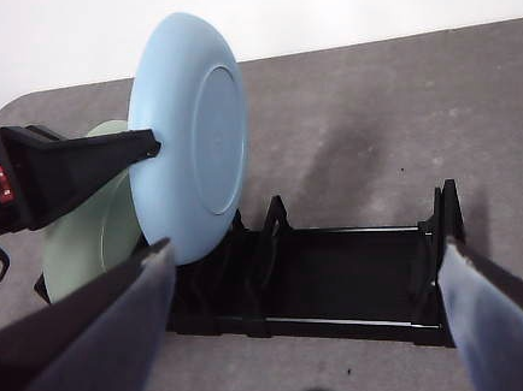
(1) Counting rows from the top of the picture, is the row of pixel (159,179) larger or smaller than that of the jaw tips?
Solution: Smaller.
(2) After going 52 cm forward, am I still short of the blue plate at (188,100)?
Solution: No.
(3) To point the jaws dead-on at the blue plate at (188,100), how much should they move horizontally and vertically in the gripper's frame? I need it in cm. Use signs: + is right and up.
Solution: (-8.3, -3.3)
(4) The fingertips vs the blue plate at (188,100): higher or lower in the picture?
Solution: Lower.
